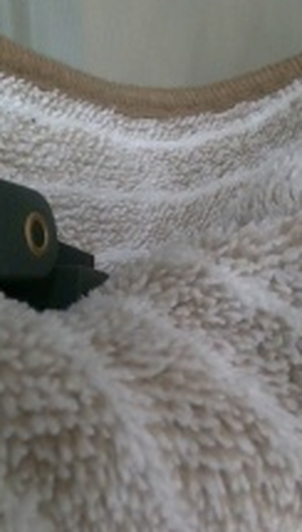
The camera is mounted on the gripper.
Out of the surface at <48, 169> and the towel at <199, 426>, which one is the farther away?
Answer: surface at <48, 169>
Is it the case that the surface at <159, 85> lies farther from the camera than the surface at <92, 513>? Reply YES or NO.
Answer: YES
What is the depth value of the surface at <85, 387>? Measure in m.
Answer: 0.062
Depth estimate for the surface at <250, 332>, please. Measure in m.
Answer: 0.072
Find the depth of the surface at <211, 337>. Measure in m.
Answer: 0.071
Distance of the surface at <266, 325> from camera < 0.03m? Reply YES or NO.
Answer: NO
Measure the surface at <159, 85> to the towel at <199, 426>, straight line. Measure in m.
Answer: 0.087
